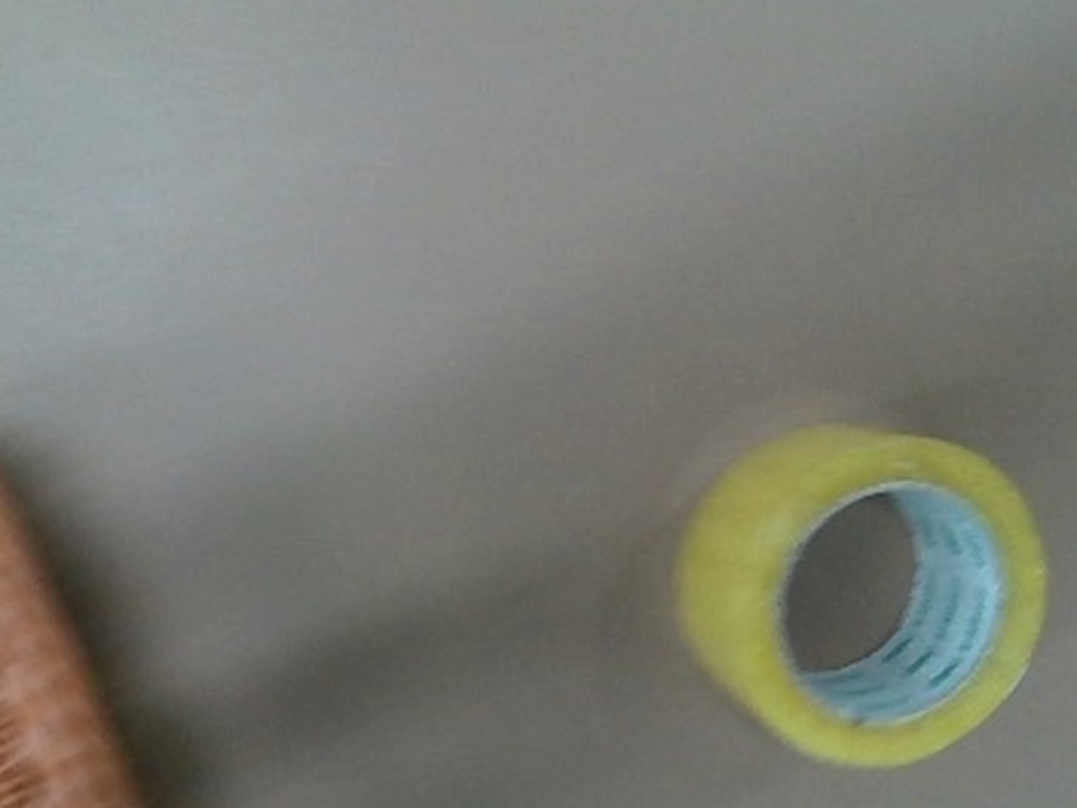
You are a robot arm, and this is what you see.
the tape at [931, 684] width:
12.0 cm
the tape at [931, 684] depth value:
39.8 cm
